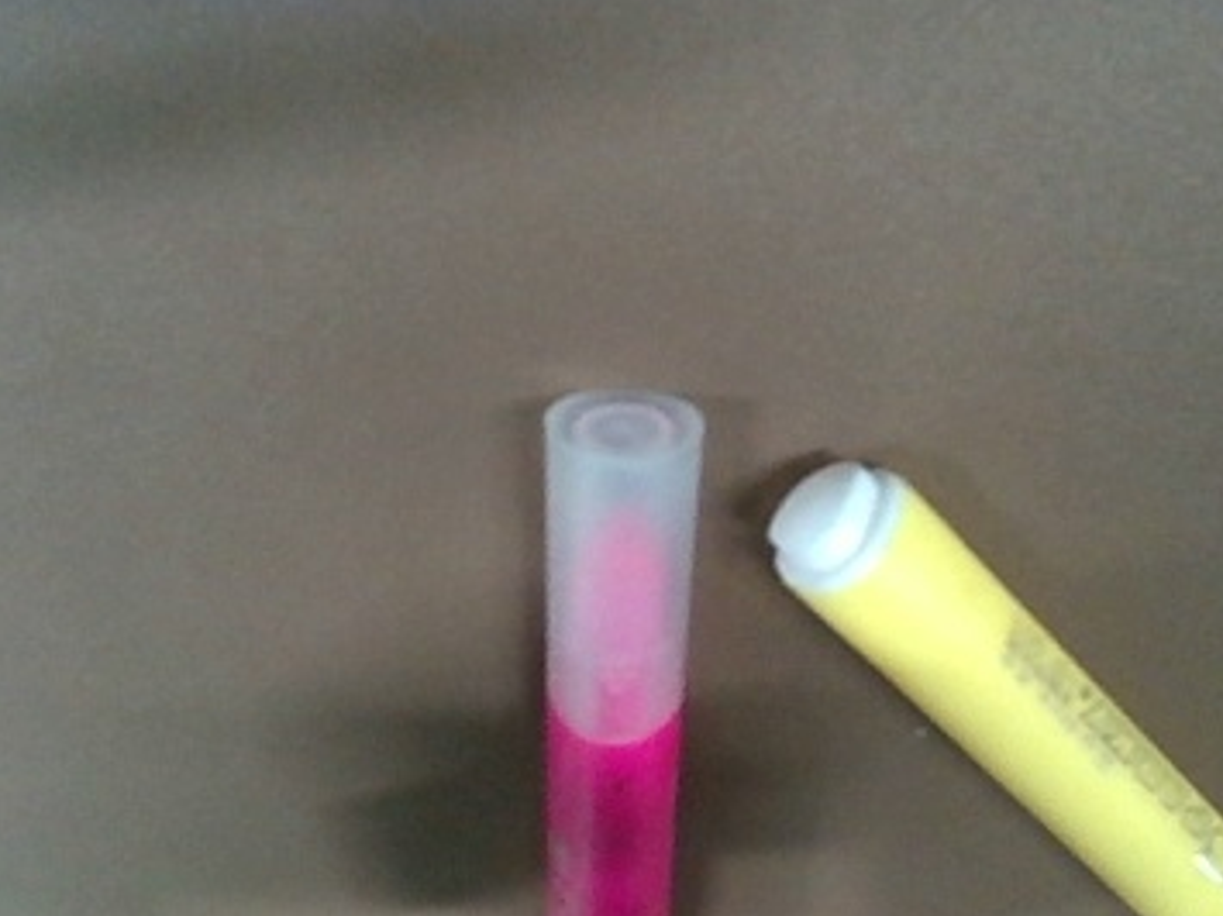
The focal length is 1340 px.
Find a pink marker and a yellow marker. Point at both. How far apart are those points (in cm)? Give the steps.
Pink marker: at (608, 893), depth ≈ 16.4 cm
Yellow marker: at (1114, 804), depth ≈ 14.8 cm
Difference in the image plane ≈ 5.7 cm
Depth difference = 16.4 - 14.8 = 1.6 cm
Distance = √(difference in the image plane² + depth difference²) = √(5.7² + 1.6²) = 5.9 cm
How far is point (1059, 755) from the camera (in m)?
0.14
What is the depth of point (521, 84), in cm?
11.9
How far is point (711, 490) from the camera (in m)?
0.14
